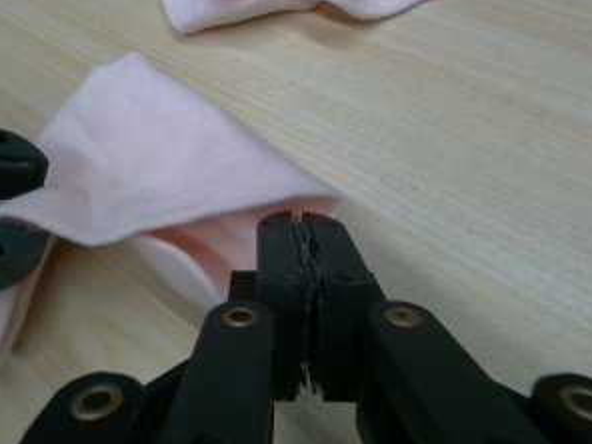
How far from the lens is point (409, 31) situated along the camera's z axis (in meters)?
0.15

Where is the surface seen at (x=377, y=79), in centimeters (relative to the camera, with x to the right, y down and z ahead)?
(2.6, -4.6, 14.1)

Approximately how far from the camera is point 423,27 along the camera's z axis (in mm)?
146

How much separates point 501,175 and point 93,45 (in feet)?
0.52

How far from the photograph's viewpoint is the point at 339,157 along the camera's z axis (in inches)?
5.23

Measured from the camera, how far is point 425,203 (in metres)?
0.12

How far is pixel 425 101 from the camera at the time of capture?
5.32 inches

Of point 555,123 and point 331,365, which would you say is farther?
point 555,123

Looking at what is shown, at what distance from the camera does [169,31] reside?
0.542ft

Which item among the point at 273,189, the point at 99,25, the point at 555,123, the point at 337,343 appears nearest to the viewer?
the point at 337,343

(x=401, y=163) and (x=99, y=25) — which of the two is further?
(x=99, y=25)

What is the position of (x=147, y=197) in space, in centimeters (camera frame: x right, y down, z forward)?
(-4.0, -0.7, 11.4)

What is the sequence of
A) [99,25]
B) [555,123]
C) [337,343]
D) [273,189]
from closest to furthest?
[337,343] → [273,189] → [555,123] → [99,25]

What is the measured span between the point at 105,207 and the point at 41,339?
5.3 cm

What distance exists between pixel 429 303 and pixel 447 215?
0.081ft

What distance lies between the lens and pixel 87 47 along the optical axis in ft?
0.56

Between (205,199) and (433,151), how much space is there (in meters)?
0.07

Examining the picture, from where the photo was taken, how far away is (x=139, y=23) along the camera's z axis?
0.17 m

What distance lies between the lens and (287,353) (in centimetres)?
7.1

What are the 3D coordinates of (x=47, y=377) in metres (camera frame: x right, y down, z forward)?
(-0.073, 0.046, 0.122)

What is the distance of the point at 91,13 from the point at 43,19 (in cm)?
2.5

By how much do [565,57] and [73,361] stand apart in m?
0.17
